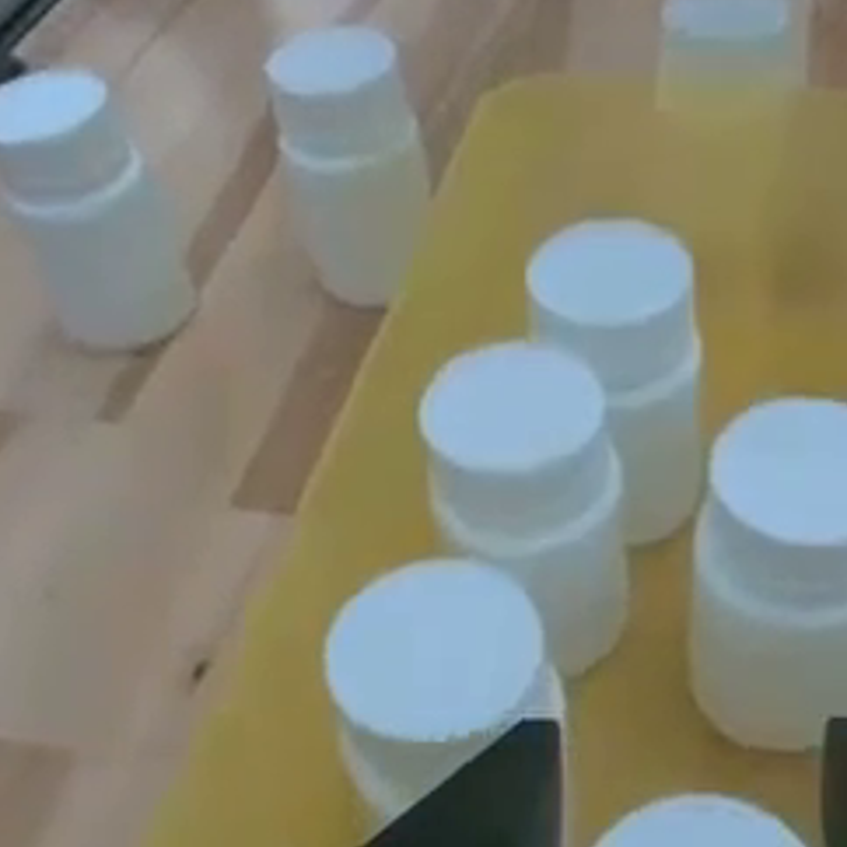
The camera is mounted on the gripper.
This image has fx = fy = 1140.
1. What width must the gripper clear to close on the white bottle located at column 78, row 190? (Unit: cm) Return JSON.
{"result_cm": 3.5}
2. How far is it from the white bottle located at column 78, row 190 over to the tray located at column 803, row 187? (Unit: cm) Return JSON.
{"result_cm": 19.4}
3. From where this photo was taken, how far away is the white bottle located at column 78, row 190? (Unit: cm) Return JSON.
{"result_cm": 30.1}
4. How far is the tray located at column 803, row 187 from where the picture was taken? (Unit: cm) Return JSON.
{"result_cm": 30.8}
